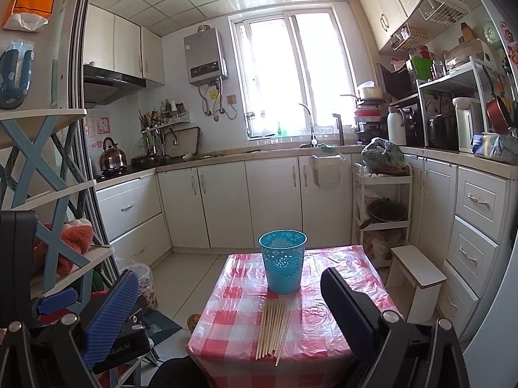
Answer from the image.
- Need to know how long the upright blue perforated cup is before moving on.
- ~19.4 cm
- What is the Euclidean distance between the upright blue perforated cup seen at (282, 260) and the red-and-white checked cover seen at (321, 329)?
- ~20.8 cm
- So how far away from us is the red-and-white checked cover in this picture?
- ~43.4 cm
